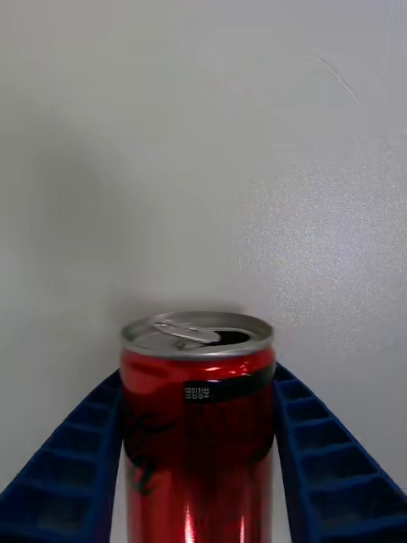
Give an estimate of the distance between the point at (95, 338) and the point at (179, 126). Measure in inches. 3.7 inches
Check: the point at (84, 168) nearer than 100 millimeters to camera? No
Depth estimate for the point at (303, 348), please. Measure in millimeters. 138 millimeters
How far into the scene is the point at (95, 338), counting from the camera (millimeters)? 143 millimeters
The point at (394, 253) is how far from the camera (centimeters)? 13.2 centimeters
